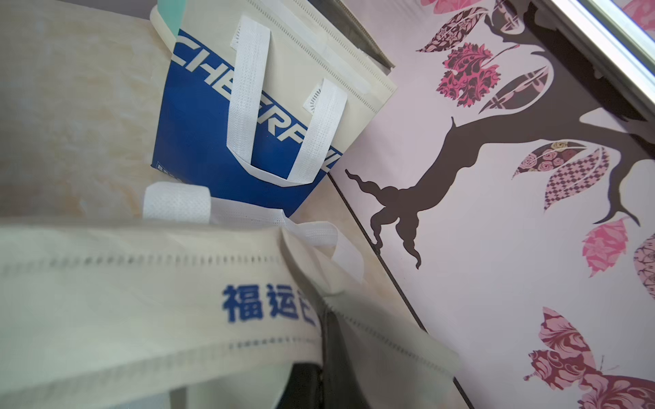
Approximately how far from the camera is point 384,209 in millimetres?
514

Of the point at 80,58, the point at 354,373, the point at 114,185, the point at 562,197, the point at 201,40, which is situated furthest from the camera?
the point at 80,58

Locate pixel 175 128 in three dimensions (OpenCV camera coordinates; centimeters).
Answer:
(-16.5, -7.3, 26.3)

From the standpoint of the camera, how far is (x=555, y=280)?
35.0cm

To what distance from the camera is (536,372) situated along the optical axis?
1.300ft

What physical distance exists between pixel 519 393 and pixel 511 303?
17.2 centimetres

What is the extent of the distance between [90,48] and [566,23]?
0.657 metres

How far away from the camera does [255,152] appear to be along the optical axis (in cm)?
26.2

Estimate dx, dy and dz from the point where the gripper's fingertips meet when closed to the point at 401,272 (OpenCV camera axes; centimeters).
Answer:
(18.7, 11.1, 42.9)

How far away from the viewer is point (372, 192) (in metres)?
0.524

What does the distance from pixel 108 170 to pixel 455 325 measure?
2.121 ft

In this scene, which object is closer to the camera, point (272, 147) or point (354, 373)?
point (354, 373)

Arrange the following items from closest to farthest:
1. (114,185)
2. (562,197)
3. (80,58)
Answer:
(114,185) → (562,197) → (80,58)

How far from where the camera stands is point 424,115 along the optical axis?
412 millimetres

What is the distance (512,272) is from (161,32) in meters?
0.750

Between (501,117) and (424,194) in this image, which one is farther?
(424,194)

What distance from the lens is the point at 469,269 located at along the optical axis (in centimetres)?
42.6

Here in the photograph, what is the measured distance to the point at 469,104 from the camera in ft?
1.198

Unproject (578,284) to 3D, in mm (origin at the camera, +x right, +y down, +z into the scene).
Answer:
(377, 120, 333)

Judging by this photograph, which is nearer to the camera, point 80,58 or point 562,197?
point 562,197

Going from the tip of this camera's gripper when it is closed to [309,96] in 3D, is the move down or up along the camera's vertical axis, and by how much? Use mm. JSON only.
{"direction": "up", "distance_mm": 144}

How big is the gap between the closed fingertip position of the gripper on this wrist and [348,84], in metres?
0.196

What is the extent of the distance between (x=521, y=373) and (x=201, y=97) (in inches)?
25.57

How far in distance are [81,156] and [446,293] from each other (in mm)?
635

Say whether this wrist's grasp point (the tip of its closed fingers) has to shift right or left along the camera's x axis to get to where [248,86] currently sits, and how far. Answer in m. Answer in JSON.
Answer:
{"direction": "left", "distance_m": 0.063}

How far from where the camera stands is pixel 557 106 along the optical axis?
0.303 m

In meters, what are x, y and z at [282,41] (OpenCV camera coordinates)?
(-0.033, -0.130, 0.207)
